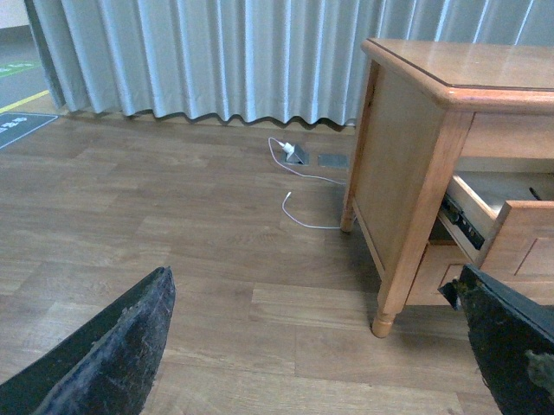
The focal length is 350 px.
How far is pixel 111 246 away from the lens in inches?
36.92

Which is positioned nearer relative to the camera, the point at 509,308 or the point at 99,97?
the point at 509,308

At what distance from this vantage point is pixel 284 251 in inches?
37.40

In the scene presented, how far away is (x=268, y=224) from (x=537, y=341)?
3.218 ft

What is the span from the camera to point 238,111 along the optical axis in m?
1.718

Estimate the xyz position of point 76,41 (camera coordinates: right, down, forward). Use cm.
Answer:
(-88.9, -76.2, 151.9)

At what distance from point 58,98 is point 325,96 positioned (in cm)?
133.5

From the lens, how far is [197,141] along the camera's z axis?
1.534 m

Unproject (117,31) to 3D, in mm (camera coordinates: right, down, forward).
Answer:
(-704, -800, 1511)

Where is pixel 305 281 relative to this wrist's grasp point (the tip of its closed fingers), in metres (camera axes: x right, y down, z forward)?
(0.064, 0.150, 0.754)

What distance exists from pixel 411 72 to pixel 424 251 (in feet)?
0.921

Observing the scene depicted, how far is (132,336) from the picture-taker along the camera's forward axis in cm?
7.8

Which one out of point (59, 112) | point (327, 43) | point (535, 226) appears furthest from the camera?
point (59, 112)

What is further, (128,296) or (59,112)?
(59,112)

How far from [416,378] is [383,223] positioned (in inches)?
11.77

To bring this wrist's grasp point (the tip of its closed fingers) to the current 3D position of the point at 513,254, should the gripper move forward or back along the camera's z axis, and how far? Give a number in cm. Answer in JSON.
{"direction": "forward", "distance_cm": 28.4}

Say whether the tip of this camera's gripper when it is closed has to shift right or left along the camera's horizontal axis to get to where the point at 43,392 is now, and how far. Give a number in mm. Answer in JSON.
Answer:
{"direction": "left", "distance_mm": 49}

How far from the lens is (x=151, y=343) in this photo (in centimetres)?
8.8

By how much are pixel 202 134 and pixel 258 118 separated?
12.03 inches

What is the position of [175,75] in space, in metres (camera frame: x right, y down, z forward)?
(-0.479, -0.647, 1.625)

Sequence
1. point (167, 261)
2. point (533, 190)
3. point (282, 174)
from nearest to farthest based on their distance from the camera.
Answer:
1. point (533, 190)
2. point (167, 261)
3. point (282, 174)

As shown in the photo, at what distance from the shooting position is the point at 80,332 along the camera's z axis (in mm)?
71

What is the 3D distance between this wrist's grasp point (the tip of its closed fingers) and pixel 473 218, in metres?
0.426

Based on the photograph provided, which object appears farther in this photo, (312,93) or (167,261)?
(312,93)

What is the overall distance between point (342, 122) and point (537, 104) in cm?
130.3

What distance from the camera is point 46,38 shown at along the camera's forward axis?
151.8 centimetres

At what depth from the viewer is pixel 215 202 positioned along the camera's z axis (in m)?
1.131
